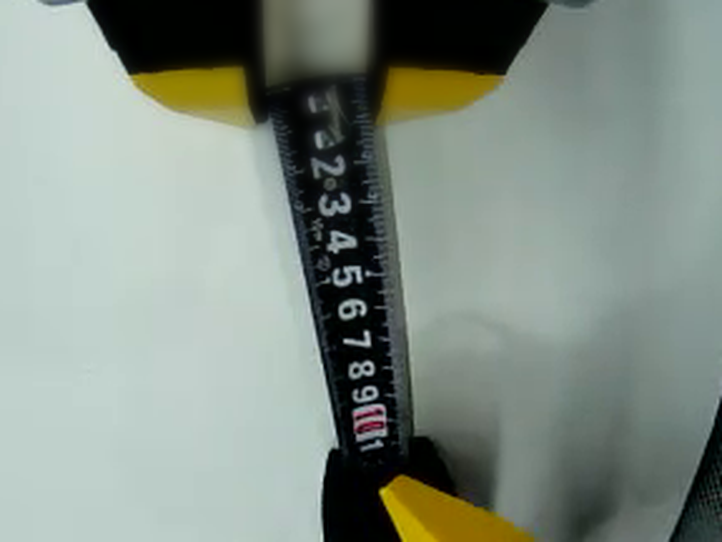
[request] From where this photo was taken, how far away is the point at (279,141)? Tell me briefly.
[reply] 5 in, roughly.
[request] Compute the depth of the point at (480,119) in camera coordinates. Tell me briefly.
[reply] Roughly 6 in.
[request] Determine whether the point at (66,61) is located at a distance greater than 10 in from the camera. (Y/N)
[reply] N
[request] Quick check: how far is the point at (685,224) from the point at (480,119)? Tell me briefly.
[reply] approx 3 in
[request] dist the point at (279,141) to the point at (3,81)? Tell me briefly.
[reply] 3 in
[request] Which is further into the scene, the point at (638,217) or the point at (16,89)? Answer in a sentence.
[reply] The point at (638,217), it's more distant.
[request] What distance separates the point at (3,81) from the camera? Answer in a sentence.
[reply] Its depth is about 5 in.
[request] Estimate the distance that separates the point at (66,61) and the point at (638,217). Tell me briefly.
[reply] 7 in
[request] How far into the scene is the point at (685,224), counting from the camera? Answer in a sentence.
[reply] It's 6 in away.
